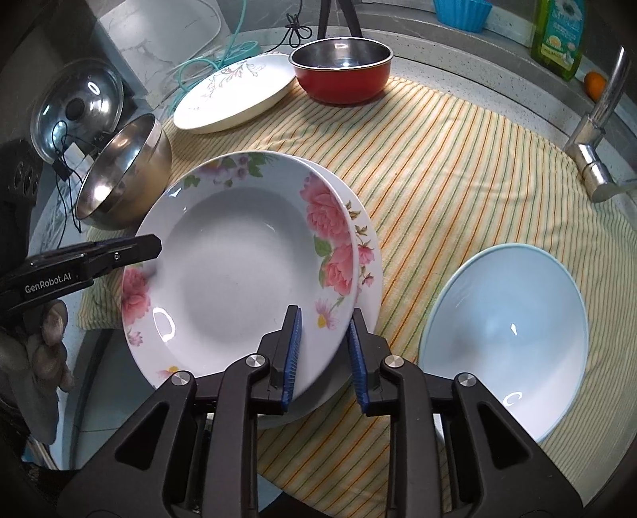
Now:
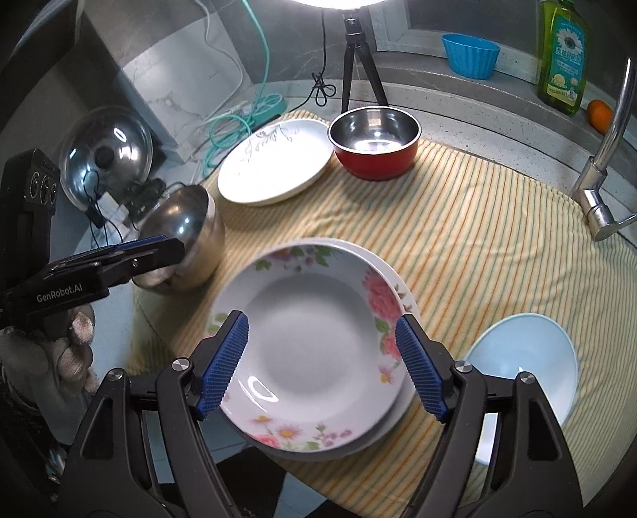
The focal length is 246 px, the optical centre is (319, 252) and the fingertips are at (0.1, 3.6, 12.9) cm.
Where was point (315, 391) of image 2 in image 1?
[239, 337]
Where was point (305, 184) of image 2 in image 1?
[260, 106]
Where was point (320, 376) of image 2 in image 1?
[246, 317]
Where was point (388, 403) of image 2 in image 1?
[323, 357]
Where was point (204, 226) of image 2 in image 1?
[143, 149]
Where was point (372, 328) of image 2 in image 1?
[310, 251]
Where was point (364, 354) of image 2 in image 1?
[299, 287]
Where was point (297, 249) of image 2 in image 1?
[228, 160]
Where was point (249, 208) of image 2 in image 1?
[202, 137]
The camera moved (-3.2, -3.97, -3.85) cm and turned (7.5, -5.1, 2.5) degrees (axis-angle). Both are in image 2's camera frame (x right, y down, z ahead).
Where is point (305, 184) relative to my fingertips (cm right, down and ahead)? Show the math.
Match in image 1: (260, 106)
Lens distortion: too large to triangulate
Depth ~ 27.9 cm
Right of the camera ~ -1.7 cm
Down from the camera ~ -7.9 cm
From the fingertips = (right, down, depth) - fingertips = (-1.7, -7.9, 27.9) - (0.1, 3.6, 12.9) = (-1.8, -11.5, 15.0) cm
Between the fingers? no
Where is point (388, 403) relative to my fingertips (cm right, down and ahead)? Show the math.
Match in image 1: (323, 357)
Lens distortion: too large to triangulate
Depth ~ 13.5 cm
Right of the camera ~ 4.5 cm
Down from the camera ~ 10.0 cm
From the fingertips = (right, down, depth) - fingertips = (4.5, 10.0, 13.5) - (0.1, 3.6, 12.9) = (4.4, 6.4, 0.6) cm
Between the fingers? no
